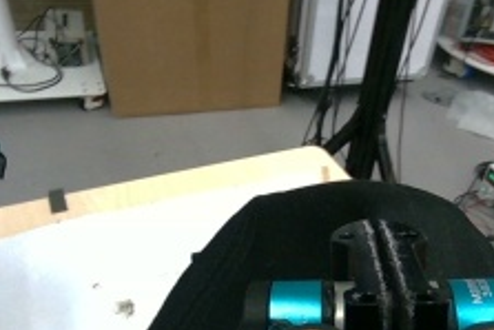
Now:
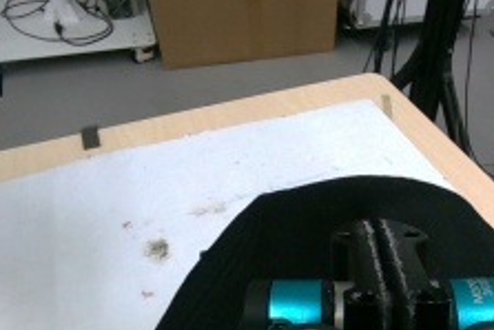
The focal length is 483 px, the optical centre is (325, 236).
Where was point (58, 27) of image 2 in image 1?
[5, 73]
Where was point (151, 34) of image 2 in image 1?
[101, 83]
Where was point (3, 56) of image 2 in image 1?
out of view
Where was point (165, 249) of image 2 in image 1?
[132, 307]
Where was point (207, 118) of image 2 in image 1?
[166, 186]
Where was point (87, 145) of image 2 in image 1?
[54, 209]
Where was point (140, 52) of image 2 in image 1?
[89, 100]
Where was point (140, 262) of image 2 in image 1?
[110, 319]
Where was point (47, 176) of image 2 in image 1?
[19, 239]
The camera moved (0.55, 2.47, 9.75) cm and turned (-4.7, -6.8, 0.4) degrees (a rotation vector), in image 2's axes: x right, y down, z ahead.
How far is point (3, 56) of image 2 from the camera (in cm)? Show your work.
In image 1: out of view, so can't triangulate
Estimated depth ~ 184.6 cm
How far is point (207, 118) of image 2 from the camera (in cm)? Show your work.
In image 1: (166, 186)
Lens distortion: small
Corrected for the turn = (166, 186) rotated by (4.7, 6.8, -0.4) degrees = (226, 149)
Shift in y = 149 - 118 = 31 px
Pixels from centre = 149 - 236 = -87 px
Depth = (focal length * move down - pixels from centre * move ahead) / shift = (483 * 2.47 - (-87) * 9.75) / 31 = (1193.01 - (-848.25)) / 31 = 2041.26 / 31 = 65.8 cm
